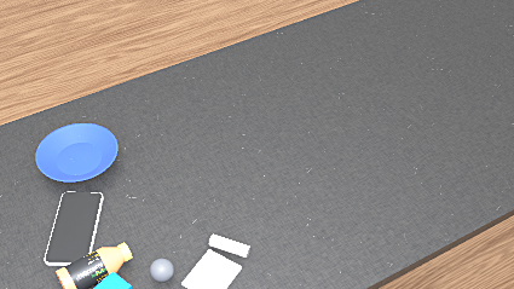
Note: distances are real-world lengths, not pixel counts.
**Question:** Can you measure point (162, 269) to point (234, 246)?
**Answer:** 131 mm.

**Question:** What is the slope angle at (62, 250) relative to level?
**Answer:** 0°.

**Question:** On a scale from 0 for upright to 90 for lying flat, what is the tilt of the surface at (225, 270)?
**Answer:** 90°.

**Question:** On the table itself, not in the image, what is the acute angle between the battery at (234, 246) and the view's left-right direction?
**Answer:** 21°.

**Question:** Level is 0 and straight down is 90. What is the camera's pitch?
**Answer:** 46°.

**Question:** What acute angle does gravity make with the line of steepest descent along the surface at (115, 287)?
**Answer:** 90°.

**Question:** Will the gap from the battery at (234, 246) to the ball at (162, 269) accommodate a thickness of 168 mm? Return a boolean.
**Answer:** False

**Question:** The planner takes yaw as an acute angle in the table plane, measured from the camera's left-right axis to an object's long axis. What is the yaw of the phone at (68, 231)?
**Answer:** 89°.

